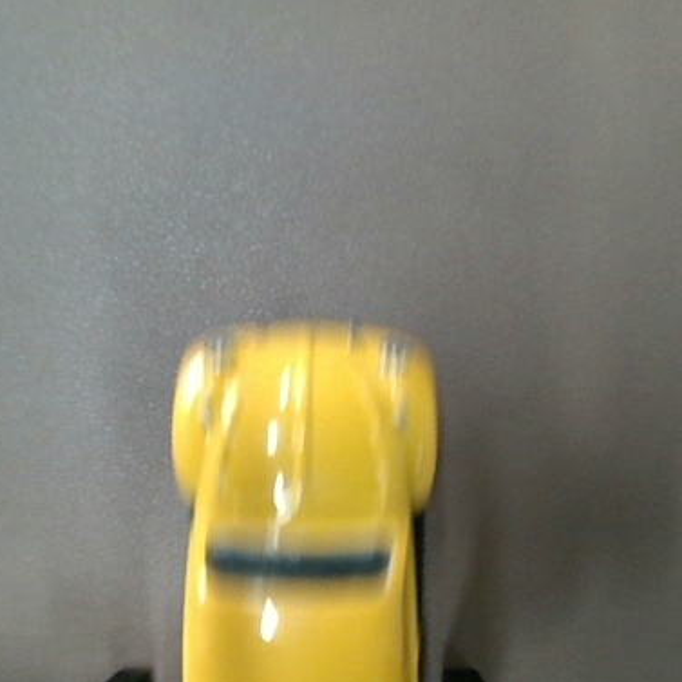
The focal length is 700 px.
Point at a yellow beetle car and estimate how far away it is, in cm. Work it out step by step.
Location: (304, 420)
Edges: (187, 587), (415, 587)
Size in pixels = 415 - 187 = 228 px
True size ≈ 3.9 cm
Distance from the camera = focal length · true size / size in pixels = 700 · 3.9 / 228 = 12.0 cm
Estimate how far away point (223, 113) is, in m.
0.138
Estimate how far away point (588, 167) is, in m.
0.138
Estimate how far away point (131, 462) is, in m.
0.142
